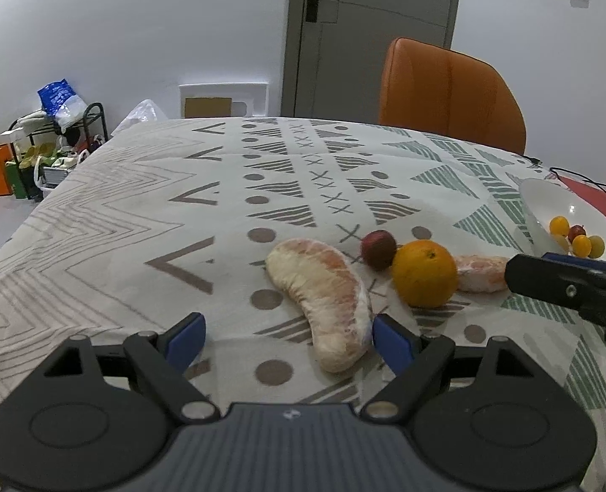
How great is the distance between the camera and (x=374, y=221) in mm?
236

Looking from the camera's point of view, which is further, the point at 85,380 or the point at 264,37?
the point at 264,37

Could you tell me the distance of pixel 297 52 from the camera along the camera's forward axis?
53.19 inches

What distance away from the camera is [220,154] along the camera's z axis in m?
0.32

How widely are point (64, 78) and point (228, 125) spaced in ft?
5.45

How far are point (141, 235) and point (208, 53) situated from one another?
1.49 metres

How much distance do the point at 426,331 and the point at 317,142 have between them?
260mm

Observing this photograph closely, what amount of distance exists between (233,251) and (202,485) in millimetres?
166

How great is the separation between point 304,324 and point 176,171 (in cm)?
20.3

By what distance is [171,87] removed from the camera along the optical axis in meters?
1.38

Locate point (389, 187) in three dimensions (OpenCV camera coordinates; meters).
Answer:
(0.083, -0.057, 0.292)

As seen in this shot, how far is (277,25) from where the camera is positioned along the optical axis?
1.25 m

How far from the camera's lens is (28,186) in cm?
134.2

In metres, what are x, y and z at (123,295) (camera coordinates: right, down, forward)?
(-0.105, 0.029, 0.162)

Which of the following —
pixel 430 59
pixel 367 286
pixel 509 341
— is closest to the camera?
pixel 509 341

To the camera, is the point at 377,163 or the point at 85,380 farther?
the point at 377,163

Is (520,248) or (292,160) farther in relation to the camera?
(292,160)

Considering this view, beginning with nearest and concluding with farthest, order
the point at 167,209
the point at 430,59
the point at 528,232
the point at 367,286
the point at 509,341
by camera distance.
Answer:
the point at 509,341, the point at 367,286, the point at 167,209, the point at 528,232, the point at 430,59

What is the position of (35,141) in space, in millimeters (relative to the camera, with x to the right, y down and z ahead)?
(-1578, -619, 1277)

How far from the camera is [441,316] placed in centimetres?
18.0

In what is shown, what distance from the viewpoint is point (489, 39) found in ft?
3.38

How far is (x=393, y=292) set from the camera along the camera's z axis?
19.2cm

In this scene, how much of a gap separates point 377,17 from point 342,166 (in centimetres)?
146.4
